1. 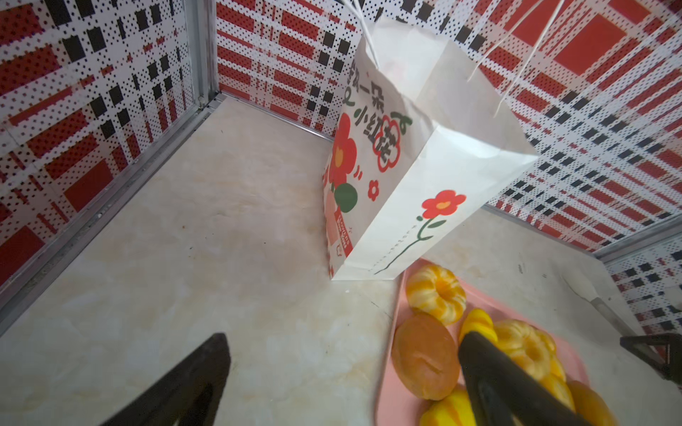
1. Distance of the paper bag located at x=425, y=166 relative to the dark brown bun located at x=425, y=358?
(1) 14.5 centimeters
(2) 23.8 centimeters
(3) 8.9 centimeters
(2)
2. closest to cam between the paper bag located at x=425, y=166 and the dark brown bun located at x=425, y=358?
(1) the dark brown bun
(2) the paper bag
(2)
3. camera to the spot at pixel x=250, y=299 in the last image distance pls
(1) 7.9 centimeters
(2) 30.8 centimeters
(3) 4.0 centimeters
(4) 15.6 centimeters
(2)
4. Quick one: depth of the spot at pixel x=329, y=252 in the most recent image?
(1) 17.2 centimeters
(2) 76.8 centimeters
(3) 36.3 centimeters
(3)
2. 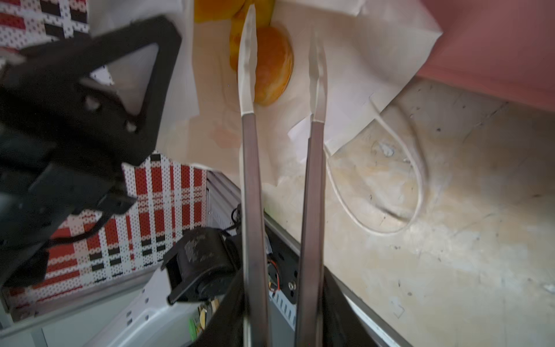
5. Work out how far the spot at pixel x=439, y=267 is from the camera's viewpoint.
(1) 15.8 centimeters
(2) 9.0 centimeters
(1)
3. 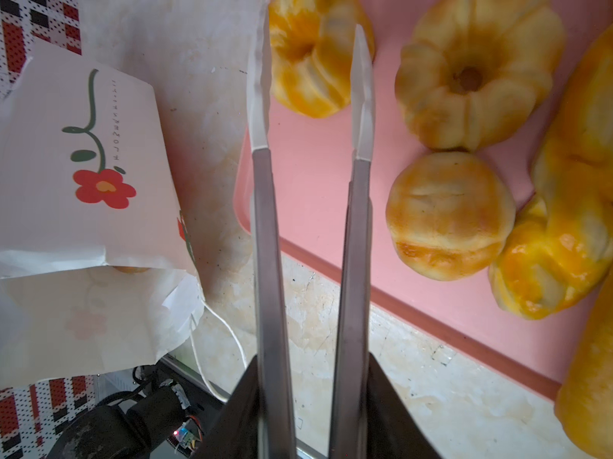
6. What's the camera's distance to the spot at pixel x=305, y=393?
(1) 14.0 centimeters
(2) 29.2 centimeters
(2)
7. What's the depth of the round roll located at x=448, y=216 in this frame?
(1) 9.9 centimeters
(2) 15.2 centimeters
(2)
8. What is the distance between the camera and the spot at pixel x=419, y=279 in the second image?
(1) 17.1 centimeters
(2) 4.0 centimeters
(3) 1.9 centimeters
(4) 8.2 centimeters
(1)
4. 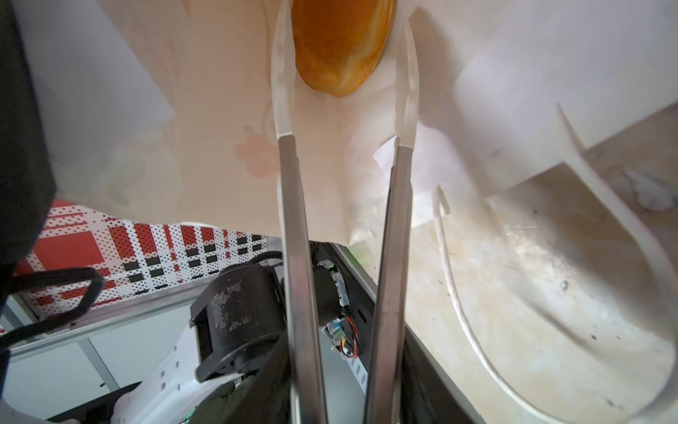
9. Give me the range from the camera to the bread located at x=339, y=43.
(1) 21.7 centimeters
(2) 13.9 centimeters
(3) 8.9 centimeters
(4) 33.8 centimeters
(2)
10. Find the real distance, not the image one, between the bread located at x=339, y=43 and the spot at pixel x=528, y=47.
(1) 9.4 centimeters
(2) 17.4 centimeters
(1)
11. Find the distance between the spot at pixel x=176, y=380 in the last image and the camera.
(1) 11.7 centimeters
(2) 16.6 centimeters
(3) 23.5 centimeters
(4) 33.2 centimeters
(3)
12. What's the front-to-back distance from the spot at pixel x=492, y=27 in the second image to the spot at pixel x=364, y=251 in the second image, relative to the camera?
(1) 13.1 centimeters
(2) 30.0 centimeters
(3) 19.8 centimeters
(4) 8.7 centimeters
(4)
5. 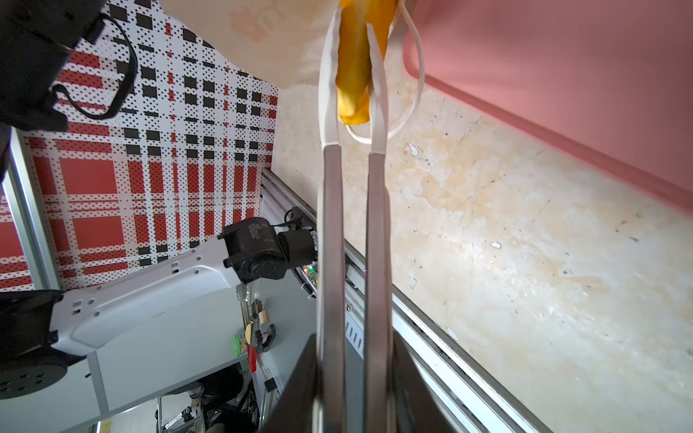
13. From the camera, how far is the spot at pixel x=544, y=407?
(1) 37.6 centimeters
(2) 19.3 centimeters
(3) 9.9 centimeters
(2)
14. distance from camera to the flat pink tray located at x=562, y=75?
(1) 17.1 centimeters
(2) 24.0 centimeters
(1)
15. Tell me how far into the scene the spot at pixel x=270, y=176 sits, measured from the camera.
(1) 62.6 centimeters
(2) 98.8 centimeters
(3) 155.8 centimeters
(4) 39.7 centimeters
(1)
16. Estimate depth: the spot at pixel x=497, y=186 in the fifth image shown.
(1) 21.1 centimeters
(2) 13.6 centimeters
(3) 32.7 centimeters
(1)
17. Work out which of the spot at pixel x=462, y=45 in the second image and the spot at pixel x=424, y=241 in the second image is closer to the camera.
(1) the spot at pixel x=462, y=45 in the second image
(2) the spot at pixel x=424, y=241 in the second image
(1)
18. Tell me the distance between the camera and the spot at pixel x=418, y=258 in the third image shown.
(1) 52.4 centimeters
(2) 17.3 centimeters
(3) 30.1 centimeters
(2)
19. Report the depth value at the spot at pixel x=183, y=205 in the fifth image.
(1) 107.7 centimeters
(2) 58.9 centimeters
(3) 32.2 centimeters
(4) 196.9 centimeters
(2)
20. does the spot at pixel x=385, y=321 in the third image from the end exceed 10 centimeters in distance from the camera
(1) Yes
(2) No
(1)
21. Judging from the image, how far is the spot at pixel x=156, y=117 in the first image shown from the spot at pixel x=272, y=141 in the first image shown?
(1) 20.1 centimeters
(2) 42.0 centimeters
(1)
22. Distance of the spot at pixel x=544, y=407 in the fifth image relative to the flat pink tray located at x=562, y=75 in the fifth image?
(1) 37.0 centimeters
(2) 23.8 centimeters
(2)
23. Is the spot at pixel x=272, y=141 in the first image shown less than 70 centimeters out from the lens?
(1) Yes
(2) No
(1)
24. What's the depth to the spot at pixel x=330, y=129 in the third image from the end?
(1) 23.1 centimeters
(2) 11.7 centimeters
(1)
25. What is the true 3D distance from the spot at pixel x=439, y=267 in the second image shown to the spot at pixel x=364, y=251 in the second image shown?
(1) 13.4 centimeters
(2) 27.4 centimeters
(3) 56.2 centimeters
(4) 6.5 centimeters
(4)
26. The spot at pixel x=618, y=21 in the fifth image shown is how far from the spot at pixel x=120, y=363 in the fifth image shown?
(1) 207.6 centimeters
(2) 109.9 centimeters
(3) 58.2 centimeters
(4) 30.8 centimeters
(2)
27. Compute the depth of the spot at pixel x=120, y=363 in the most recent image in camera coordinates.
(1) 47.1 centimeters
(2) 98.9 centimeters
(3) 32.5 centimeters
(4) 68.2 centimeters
(4)
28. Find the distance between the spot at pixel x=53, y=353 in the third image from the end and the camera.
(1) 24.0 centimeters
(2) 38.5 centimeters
(1)
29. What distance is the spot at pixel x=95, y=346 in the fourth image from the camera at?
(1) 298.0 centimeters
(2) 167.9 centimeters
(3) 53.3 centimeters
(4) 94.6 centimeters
(3)
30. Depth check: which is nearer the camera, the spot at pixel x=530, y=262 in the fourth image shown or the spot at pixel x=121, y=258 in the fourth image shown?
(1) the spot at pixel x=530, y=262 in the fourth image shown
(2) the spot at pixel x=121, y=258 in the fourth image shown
(1)
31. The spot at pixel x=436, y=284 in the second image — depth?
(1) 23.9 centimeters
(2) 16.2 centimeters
(2)
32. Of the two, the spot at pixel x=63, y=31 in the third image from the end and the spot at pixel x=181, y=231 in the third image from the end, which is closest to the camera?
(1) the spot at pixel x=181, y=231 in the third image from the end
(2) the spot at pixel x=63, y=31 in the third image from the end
(1)
